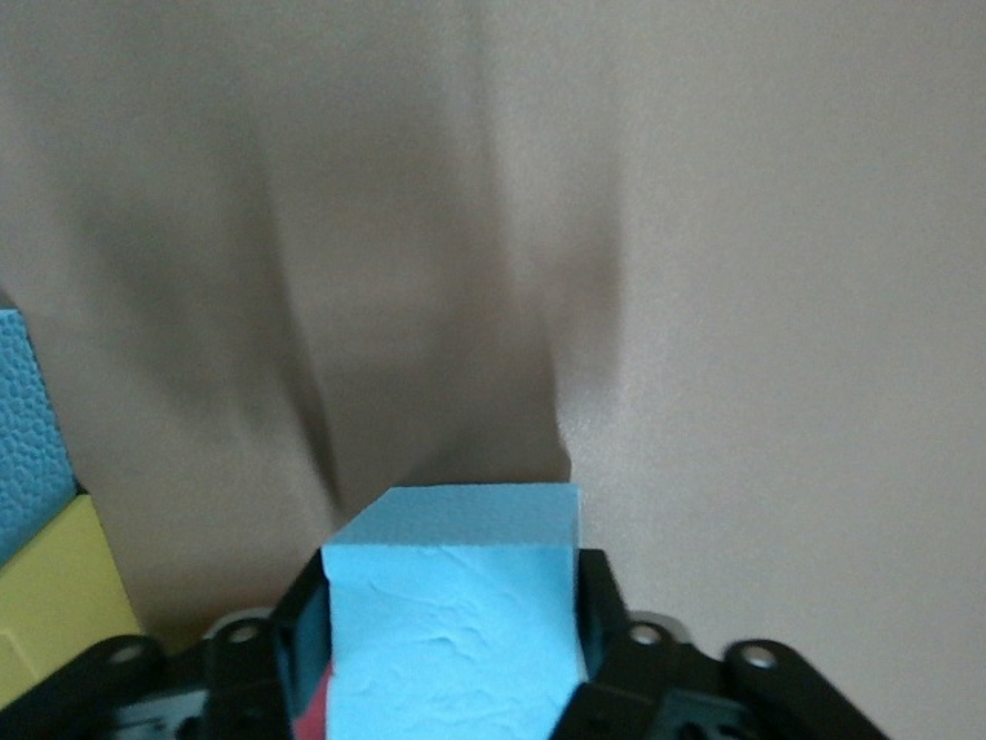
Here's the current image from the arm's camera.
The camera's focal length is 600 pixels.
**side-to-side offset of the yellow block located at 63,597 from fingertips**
Best guess: 0.115 m to the left.

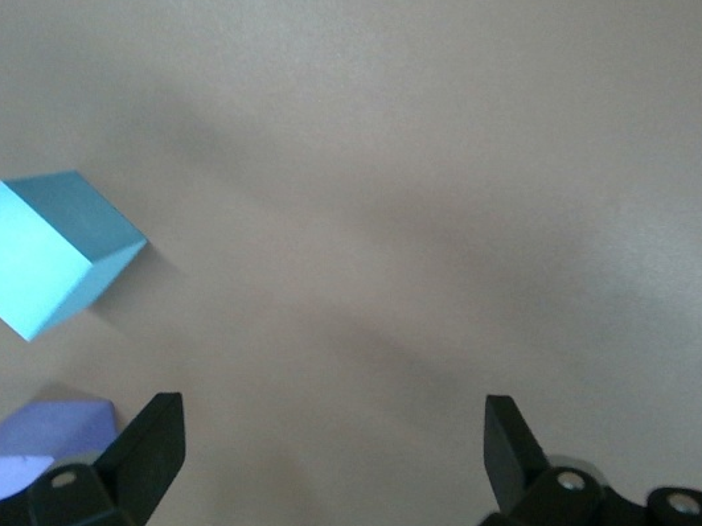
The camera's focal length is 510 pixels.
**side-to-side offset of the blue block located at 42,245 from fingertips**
Best guess: 0.151 m to the left.

